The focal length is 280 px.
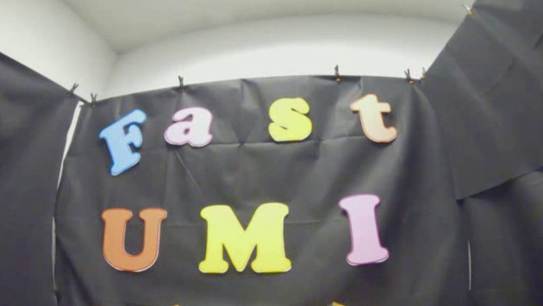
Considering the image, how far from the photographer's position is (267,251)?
0.99 metres

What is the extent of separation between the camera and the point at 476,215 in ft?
2.65

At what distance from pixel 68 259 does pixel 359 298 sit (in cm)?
130.1

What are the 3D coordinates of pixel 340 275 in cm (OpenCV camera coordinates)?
(26.1, 49.6, 89.3)

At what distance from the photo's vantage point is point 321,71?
1.50 meters

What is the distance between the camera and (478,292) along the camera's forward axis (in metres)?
0.67

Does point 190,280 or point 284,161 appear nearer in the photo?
point 190,280

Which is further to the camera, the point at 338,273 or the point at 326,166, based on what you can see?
the point at 326,166

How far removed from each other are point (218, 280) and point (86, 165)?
97.2 cm

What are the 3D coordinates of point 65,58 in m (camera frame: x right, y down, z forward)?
(-1.688, -1.038, 1.733)

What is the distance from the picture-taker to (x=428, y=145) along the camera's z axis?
1.11m

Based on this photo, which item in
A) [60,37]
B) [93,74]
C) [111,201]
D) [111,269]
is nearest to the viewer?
[111,269]

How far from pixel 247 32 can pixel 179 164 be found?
69.22 inches

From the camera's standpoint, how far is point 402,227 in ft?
3.17

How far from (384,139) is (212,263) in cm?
95.8

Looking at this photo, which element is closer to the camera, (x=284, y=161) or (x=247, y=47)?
(x=284, y=161)

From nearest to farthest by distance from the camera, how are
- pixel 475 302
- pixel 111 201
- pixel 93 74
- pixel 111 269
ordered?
pixel 475 302
pixel 111 269
pixel 111 201
pixel 93 74

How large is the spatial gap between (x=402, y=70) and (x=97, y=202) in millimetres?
1854

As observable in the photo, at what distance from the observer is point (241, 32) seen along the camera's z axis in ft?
7.71

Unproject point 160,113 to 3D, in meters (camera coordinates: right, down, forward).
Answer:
(-0.586, -0.262, 1.394)

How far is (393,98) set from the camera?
1.31 m

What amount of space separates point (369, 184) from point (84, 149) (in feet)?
4.76

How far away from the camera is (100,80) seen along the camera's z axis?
2.19m
